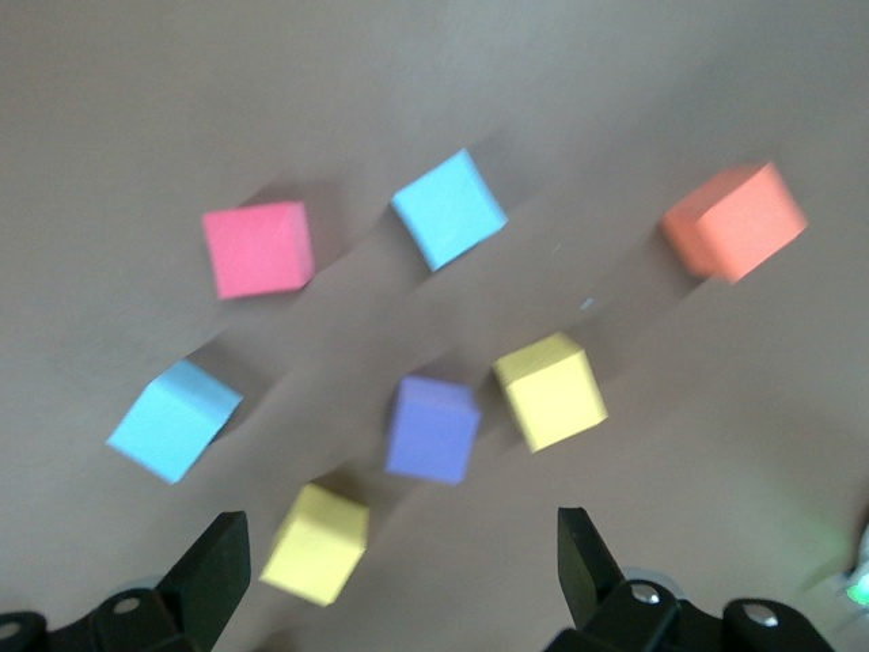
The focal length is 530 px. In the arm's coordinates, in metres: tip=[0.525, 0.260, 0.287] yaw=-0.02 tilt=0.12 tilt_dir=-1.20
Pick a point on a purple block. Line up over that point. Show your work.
Purple block: pixel (436, 417)
Where the gripper would land: (405, 320)
Error right in the picture ≈ 0.022 m
Error up in the picture ≈ -0.065 m
Picture right, in the arm's axes = (cos(yaw), sin(yaw)) = (cos(-0.02), sin(-0.02)) = (1.000, -0.020)
Picture up, in the arm's axes = (-sin(yaw), cos(yaw)) = (0.020, 1.000)
Move = error right · picture right + error up · picture up = 0.022 · (1.000, -0.020) + (-0.065) · (0.020, 1.000) = (0.021, -0.065) m
New position = tip + move = (0.525, 0.260) + (0.021, -0.065) = (0.546, 0.195) m
Distance to move = √(0.021² + (-0.065)²) = 0.068 m
Lined up before the move (within 0.02 m)? 0.068 ≥ 0.02, so no
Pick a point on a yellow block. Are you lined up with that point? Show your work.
Yellow block: pixel (321, 539)
Where the gripper would land: (405, 320)
Error right in the picture ≈ -0.071 m
Error up in the picture ≈ -0.164 m
Picture right, in the arm's axes = (cos(yaw), sin(yaw)) = (cos(-0.02), sin(-0.02)) = (1.000, -0.020)
Picture up, in the arm's axes = (-sin(yaw), cos(yaw)) = (0.020, 1.000)
Move = error right · picture right + error up · picture up = -0.071 · (1.000, -0.020) + (-0.164) · (0.020, 1.000) = (-0.074, -0.163) m
New position = tip + move = (0.525, 0.260) + (-0.074, -0.163) = (0.451, 0.097) m
Distance to move = √((-0.074)² + (-0.163)²) = 0.179 m
Lined up (within 0.02 m)? 0.179 ≥ 0.02, so no
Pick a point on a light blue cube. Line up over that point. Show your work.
Light blue cube: pixel (448, 209)
Where the gripper would land: (405, 320)
Error right in the picture ≈ 0.032 m
Error up in the picture ≈ 0.092 m
Picture right, in the arm's axes = (cos(yaw), sin(yaw)) = (cos(-0.02), sin(-0.02)) = (1.000, -0.020)
Picture up, in the arm's axes = (-sin(yaw), cos(yaw)) = (0.020, 1.000)
Move = error right · picture right + error up · picture up = 0.032 · (1.000, -0.020) + 0.092 · (0.020, 1.000) = (0.034, 0.091) m
New position = tip + move = (0.525, 0.260) + (0.034, 0.091) = (0.559, 0.351) m
Distance to move = √(0.034² + 0.091²) = 0.097 m
Lined up before the move (within 0.02 m)? 0.097 ≥ 0.02, so no
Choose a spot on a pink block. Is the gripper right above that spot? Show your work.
Pink block: pixel (258, 243)
Where the gripper would land: (405, 320)
Error right in the picture ≈ -0.100 m
Error up in the picture ≈ 0.070 m
Picture right, in the arm's axes = (cos(yaw), sin(yaw)) = (cos(-0.02), sin(-0.02)) = (1.000, -0.020)
Picture up, in the arm's axes = (-sin(yaw), cos(yaw)) = (0.020, 1.000)
Move = error right · picture right + error up · picture up = -0.100 · (1.000, -0.020) + 0.070 · (0.020, 1.000) = (-0.099, 0.072) m
New position = tip + move = (0.525, 0.260) + (-0.099, 0.072) = (0.426, 0.332) m
Distance to move = √((-0.099)² + 0.072²) = 0.122 m
Lined up (within 0.02 m)? 0.122 ≥ 0.02, so no
